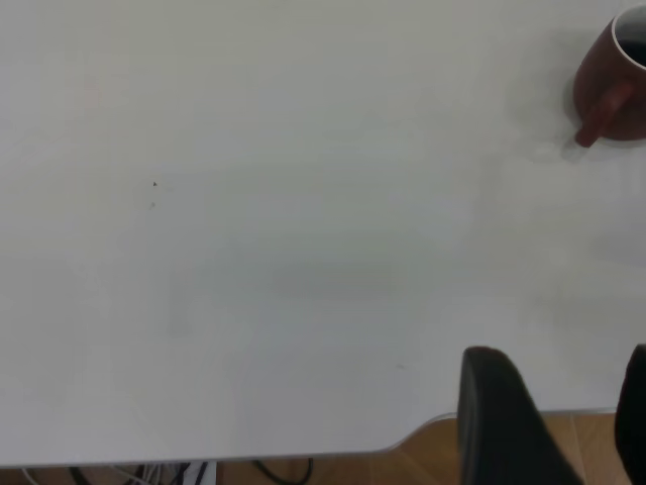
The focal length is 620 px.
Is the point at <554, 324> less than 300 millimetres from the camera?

No

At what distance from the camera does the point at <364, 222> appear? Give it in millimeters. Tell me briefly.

About 534 millimetres from the camera.

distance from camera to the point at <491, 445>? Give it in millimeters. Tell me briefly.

The point at <491, 445> sits about 87 millimetres away.

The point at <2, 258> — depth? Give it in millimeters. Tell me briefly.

Approximately 520 millimetres.

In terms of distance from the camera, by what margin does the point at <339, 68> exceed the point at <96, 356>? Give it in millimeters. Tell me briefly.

120 millimetres farther.

